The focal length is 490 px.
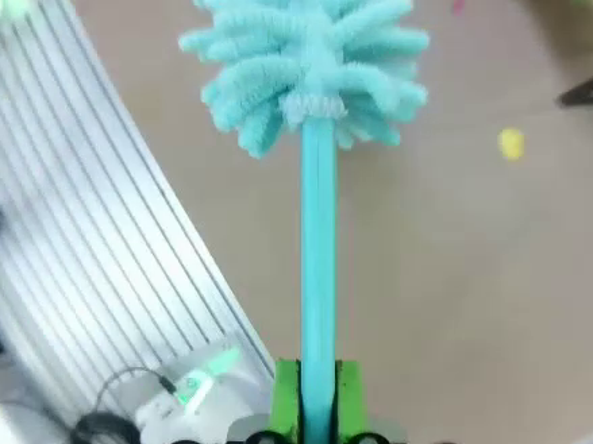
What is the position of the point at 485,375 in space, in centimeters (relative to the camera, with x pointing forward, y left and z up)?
(48.1, -20.2, -16.1)

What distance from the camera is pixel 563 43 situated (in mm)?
396

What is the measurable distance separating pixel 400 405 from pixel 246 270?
0.226m

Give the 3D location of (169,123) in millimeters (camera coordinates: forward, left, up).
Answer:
(503, 133, 105)

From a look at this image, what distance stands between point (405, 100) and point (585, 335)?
43.6cm

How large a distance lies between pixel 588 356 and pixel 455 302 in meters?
0.164

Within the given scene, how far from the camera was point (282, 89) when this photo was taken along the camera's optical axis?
0.448 ft

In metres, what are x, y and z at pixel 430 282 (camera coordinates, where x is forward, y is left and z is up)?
(0.474, -0.132, -0.059)

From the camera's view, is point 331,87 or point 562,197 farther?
point 562,197

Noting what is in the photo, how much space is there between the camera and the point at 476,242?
45.5 cm

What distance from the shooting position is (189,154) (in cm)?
50.5

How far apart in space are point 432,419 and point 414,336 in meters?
0.106

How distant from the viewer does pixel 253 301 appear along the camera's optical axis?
0.528 meters

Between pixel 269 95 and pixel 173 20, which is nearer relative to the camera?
pixel 269 95

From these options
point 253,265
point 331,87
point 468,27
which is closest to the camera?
point 331,87

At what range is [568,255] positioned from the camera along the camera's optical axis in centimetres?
43.5

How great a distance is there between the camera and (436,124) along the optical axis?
0.442 metres

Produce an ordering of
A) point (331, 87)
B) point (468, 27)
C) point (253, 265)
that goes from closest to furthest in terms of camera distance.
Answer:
point (331, 87) < point (468, 27) < point (253, 265)

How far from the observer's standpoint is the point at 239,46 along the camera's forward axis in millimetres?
137

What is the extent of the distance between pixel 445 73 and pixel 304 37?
0.337 meters

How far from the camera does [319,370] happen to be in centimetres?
12.7

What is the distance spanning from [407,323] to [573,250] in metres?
0.185
